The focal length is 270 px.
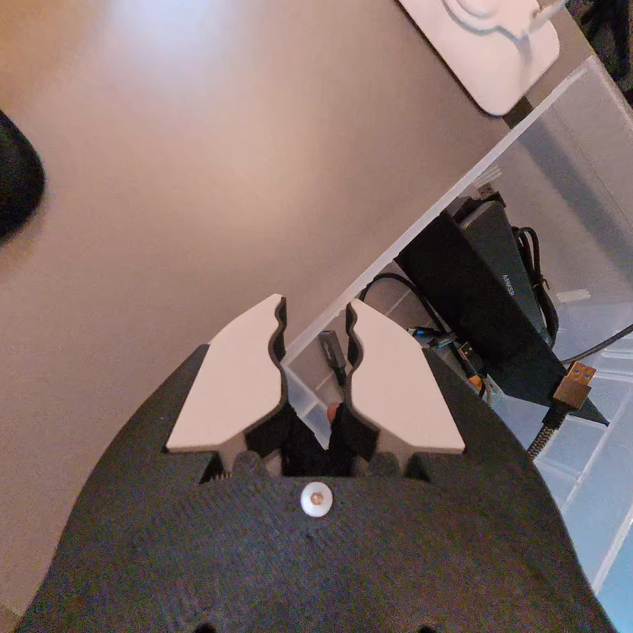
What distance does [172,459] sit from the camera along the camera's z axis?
0.060 metres

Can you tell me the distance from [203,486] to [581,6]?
2.448 metres

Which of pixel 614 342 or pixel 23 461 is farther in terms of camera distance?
pixel 614 342

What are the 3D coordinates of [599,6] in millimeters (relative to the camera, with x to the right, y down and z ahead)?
(1305, -1432, 1225)

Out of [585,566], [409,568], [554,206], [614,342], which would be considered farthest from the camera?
[554,206]

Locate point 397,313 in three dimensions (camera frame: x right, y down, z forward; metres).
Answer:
(0.073, -0.003, 0.240)

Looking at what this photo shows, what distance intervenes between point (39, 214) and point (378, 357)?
0.236 m

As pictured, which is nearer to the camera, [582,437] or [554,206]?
[582,437]

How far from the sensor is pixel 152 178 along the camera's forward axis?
0.194 metres

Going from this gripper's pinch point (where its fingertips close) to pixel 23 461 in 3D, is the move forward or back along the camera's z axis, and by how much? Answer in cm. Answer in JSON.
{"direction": "forward", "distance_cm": 2.0}

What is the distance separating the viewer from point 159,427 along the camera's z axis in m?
0.066

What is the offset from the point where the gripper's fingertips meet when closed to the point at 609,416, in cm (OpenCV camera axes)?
(22.7, 8.5, 6.1)

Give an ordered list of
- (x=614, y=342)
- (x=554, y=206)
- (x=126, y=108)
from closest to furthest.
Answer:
(x=126, y=108), (x=614, y=342), (x=554, y=206)

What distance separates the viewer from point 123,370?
182 mm

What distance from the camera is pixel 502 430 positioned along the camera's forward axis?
0.219ft

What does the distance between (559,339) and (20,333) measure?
0.468 metres

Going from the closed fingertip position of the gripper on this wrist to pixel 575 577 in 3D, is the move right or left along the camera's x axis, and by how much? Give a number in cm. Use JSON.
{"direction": "right", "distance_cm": 4.3}

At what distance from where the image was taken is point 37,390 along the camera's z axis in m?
0.169

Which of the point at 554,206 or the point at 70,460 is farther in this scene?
the point at 554,206

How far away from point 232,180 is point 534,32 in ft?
1.220

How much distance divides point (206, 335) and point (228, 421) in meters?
0.143

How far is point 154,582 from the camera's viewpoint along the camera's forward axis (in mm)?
40

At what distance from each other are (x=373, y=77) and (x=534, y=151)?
20.0 centimetres

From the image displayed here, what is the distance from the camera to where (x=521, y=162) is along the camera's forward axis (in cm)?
28.9

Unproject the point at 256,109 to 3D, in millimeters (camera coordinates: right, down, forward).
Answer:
(-49, -170, 218)

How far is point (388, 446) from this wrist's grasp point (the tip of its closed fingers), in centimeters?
9.1

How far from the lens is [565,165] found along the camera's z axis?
0.280 metres
